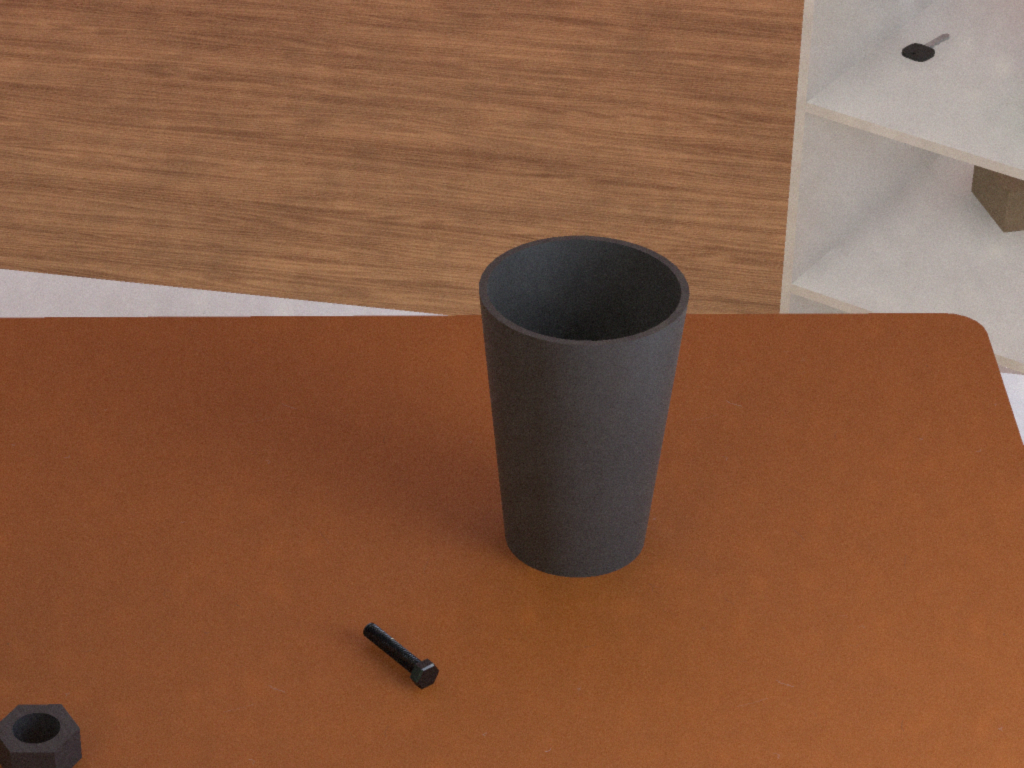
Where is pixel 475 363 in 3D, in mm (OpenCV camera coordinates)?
(-15, -9, 1246)

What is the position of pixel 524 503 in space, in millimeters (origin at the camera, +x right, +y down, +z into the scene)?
(5, 44, 1109)

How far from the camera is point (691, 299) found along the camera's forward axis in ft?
8.620

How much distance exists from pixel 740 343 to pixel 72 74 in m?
1.807

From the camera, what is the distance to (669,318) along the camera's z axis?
42.06 inches

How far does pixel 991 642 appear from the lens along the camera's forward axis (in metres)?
1.094

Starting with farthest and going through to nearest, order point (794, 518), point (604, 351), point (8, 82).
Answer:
point (8, 82), point (794, 518), point (604, 351)

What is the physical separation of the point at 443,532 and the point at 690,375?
15.2cm

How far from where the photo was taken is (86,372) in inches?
48.61

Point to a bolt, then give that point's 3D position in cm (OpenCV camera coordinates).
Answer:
[402, 656], at (-3.9, 9.8, 107.0)

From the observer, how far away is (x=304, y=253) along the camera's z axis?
2.682m

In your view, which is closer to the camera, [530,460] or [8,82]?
[530,460]

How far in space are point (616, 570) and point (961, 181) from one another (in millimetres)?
1405

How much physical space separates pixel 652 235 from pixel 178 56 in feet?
1.890

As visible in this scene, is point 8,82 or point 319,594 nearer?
point 319,594

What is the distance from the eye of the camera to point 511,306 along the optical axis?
1112 millimetres

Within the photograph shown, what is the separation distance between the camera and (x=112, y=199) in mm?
2757

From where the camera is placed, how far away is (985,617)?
1.106 meters

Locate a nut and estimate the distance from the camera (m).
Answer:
[39, 737], 1.035 m
